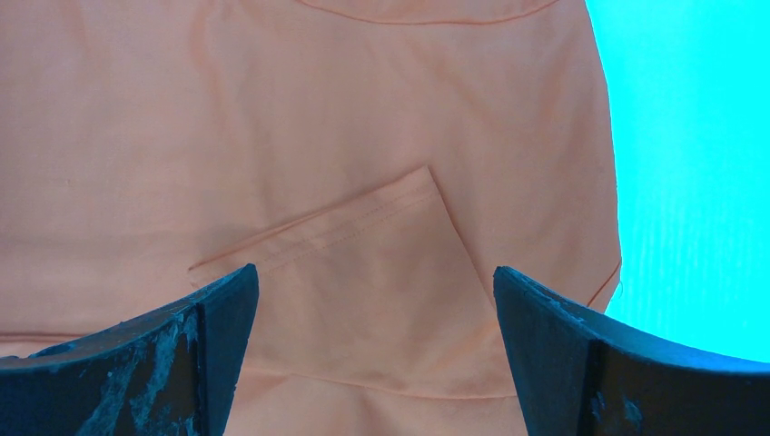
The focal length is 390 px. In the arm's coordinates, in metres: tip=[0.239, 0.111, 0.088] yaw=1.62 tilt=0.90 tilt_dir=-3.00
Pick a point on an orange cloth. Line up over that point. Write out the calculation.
Orange cloth: pixel (360, 144)
Spot straight below the gripper: (393, 260)
Error right in the picture ≈ -0.019 m
Error up in the picture ≈ 0.066 m
Picture right, in the arm's axes = (cos(yaw), sin(yaw)) = (cos(1.62), sin(1.62)) = (-0.049, 0.999)
Picture up, in the arm's axes = (-sin(yaw), cos(yaw)) = (-0.999, -0.049)
Move = error right × picture right + error up × picture up = -0.019 × (-0.049, 0.999) + 0.066 × (-0.999, -0.049) = (-0.065, -0.022) m
New position = tip + move = (0.239, 0.111) + (-0.065, -0.022) = (0.174, 0.089) m
Length of the move = √((-0.065)² + (-0.022)²) = 0.069 m
Lined up to begin with (within 0.02 m)? 0.069 ≥ 0.02, so no
